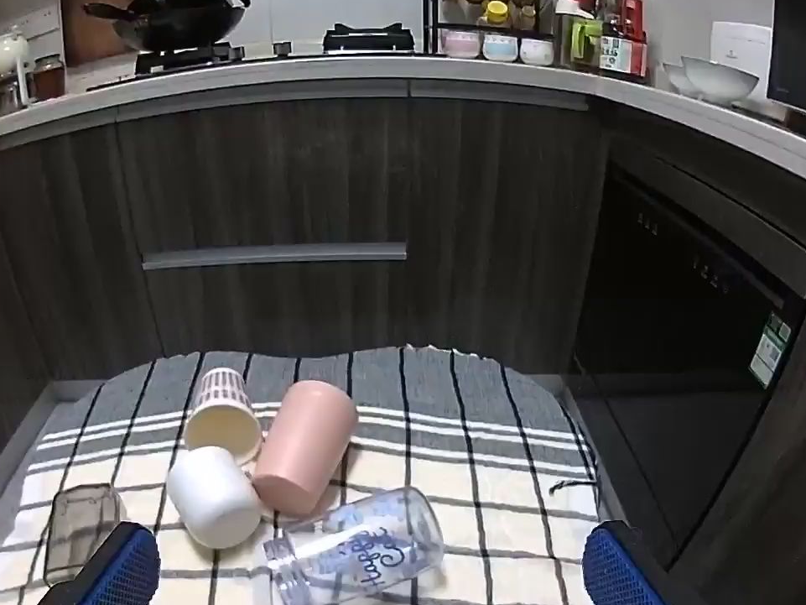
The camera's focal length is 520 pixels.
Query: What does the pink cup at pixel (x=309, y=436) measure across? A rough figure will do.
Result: A grasp on the pink cup at pixel (x=309, y=436) requires a jaw opening of about 7 centimetres.
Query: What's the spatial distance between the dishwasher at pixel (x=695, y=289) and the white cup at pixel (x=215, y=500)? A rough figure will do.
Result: The real-world distance between the dishwasher at pixel (x=695, y=289) and the white cup at pixel (x=215, y=500) is approximately 69 centimetres.
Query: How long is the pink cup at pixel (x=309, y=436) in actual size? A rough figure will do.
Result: Measured along its longest side, the pink cup at pixel (x=309, y=436) is about 12 centimetres.
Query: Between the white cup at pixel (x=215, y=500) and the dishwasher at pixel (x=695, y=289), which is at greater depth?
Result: Of the two, the white cup at pixel (x=215, y=500) and the dishwasher at pixel (x=695, y=289), the farther is the dishwasher.
